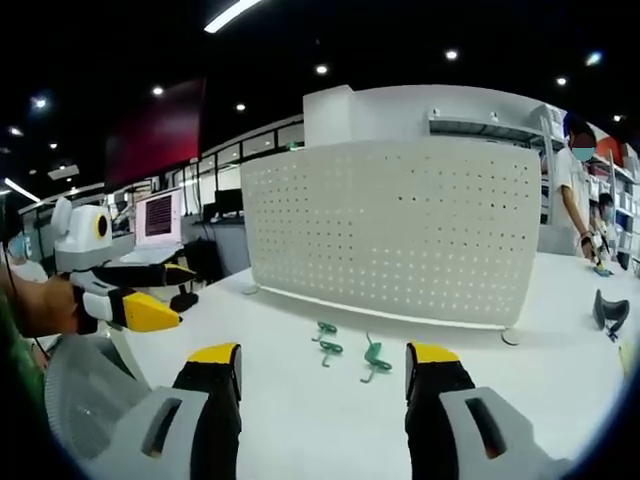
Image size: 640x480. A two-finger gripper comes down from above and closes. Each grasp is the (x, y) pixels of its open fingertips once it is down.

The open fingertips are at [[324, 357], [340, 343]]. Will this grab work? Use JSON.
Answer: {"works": true}

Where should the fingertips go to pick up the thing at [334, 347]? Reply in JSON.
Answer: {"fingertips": [[321, 355], [341, 344]]}

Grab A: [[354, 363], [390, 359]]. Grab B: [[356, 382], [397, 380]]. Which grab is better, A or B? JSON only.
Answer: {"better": "A", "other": "misses"}

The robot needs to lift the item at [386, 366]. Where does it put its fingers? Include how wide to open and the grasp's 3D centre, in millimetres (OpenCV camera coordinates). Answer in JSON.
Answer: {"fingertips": [[364, 369], [389, 343]], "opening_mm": 81, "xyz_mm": [95, 185, 321]}

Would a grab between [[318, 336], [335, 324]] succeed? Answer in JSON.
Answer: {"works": true}

